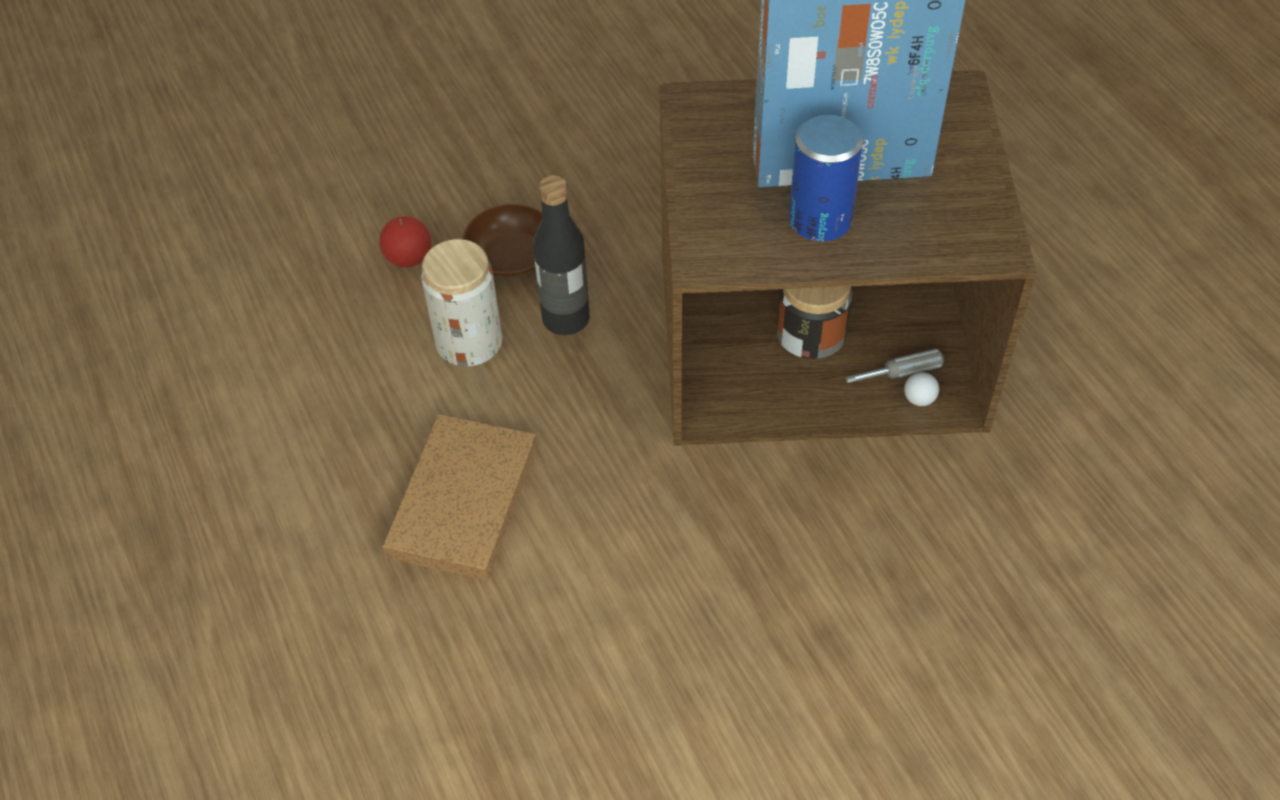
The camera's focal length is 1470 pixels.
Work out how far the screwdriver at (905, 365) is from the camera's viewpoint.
I'd say 5.7 feet.
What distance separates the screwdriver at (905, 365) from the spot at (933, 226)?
Around 0.8 feet.
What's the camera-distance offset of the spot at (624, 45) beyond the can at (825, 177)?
Around 2.3 feet, I think.
